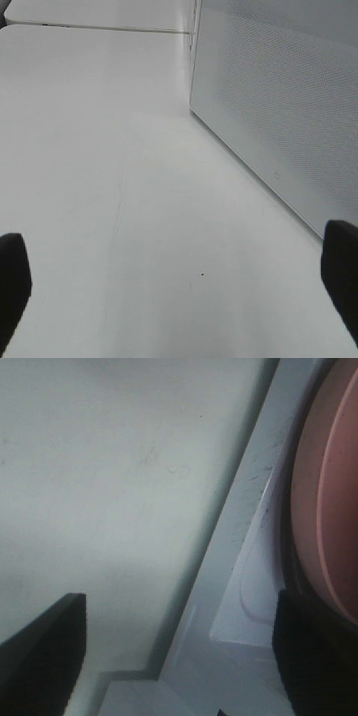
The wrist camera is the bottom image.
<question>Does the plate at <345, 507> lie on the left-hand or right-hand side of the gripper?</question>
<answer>Right.</answer>
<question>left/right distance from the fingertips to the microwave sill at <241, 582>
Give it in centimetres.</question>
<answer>3.9 cm right.</answer>
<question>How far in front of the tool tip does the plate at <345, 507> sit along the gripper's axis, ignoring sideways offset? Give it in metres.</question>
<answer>0.149 m.</answer>
